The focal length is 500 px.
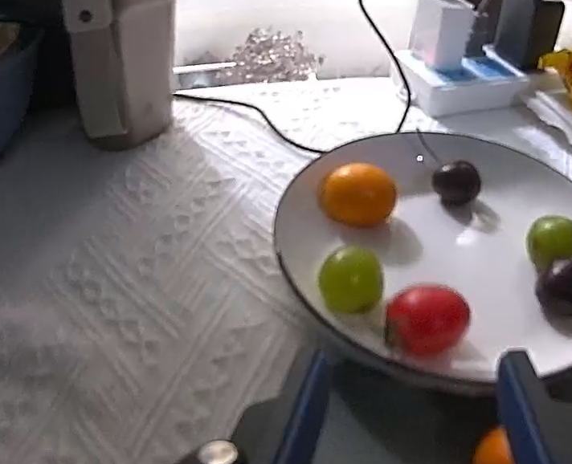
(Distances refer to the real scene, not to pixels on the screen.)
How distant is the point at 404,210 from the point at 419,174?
31 millimetres

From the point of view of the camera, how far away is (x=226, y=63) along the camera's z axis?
1691 millimetres

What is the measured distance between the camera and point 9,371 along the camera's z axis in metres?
0.20

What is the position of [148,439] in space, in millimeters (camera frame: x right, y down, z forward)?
(-59, 81, 180)

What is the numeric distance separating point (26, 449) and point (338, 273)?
0.16 m

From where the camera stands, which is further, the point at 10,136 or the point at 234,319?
the point at 10,136

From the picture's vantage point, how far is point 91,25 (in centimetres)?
24.8

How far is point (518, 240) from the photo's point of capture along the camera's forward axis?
0.810 feet

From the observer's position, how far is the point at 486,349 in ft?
0.65

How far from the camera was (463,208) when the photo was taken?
26.9 cm

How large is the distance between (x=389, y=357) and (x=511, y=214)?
146 millimetres

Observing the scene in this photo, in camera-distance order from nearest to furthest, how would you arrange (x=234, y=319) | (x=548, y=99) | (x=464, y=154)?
(x=234, y=319) → (x=464, y=154) → (x=548, y=99)

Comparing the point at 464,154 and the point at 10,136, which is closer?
the point at 464,154

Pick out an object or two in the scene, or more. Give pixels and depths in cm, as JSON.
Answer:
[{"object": "small orange citrus fruit", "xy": [357, 194], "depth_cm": 24.5}, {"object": "dark purple plum-like fruit", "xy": [562, 286], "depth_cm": 19.5}, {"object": "thin stem", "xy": [428, 148], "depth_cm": 28.5}, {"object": "red tomato", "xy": [428, 319], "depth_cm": 18.1}, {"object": "round green fruit", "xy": [349, 278], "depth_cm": 20.3}, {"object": "white textured cloth", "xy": [10, 333], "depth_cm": 21.3}]

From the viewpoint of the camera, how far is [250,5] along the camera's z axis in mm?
1632

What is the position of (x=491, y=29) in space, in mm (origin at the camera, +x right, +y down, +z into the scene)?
(178, -188, 392)

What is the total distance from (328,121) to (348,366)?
0.20 m

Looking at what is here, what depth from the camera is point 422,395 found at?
19.0cm
